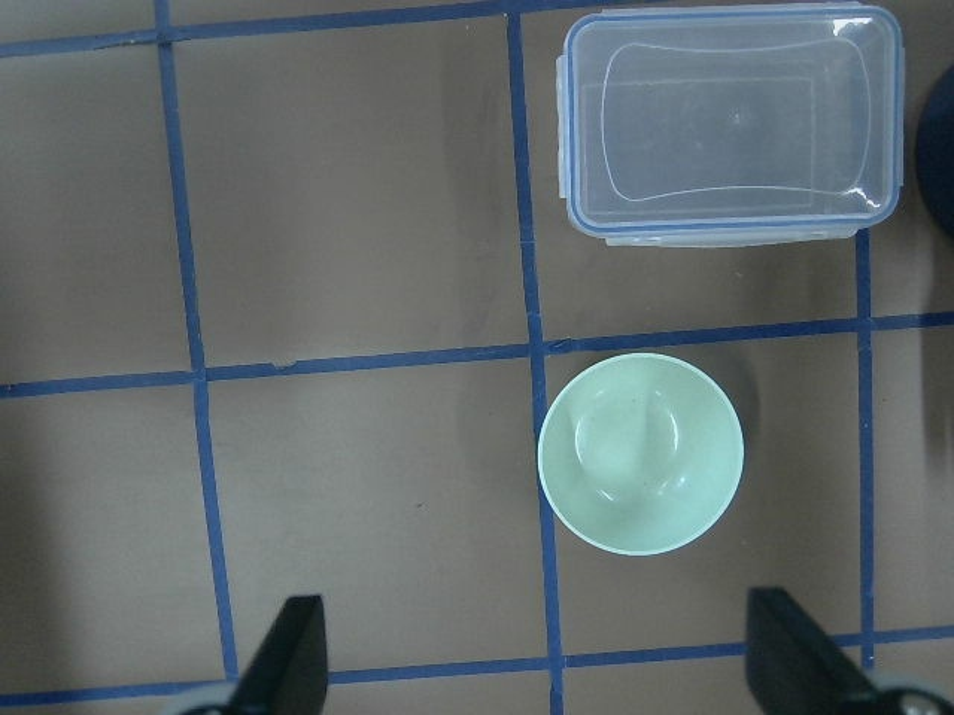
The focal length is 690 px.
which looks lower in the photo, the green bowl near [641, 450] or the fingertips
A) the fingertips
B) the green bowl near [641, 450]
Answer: A
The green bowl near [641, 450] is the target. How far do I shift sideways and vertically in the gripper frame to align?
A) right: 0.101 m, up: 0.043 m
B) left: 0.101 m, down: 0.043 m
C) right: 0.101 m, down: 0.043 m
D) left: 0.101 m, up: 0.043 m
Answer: C
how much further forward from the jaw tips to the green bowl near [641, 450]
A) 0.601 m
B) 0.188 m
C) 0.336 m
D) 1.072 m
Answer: C
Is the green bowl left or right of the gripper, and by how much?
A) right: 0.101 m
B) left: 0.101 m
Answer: A
